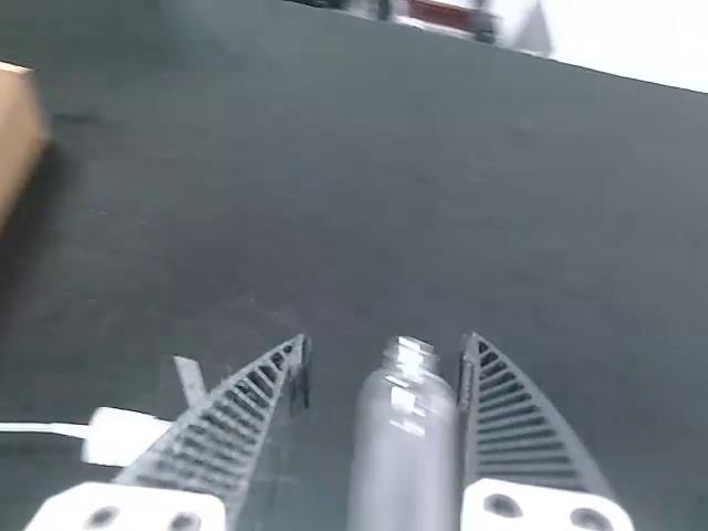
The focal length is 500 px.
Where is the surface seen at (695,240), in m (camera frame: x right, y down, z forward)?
(0.239, -0.015, 0.345)

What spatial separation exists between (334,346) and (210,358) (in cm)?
6.2

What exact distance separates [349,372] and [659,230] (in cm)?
24.2

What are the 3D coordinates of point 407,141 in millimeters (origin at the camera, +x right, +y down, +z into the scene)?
(40, -81, 334)

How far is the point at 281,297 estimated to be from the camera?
26.8cm

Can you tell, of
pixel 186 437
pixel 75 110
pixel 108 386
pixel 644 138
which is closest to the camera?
pixel 186 437

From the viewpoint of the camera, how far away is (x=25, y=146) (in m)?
0.273

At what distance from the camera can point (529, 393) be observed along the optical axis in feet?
0.320

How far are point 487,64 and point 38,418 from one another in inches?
14.34

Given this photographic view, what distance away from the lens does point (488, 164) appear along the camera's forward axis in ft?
1.114

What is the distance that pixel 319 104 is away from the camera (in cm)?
33.3

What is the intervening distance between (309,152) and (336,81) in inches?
2.59

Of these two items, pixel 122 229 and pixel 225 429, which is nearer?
pixel 225 429

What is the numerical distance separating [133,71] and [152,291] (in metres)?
0.152

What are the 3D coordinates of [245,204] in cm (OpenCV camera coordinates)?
(-5.9, -3.3, 28.9)

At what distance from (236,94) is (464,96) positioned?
6.34 inches

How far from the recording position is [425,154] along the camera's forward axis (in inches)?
13.09

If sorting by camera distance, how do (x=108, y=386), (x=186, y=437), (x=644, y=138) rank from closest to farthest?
(x=186, y=437) → (x=108, y=386) → (x=644, y=138)

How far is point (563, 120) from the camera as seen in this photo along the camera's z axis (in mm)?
372

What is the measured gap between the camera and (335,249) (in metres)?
0.287

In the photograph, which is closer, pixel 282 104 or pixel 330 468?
pixel 330 468

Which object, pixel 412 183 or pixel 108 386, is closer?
pixel 108 386

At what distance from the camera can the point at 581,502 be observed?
74 mm
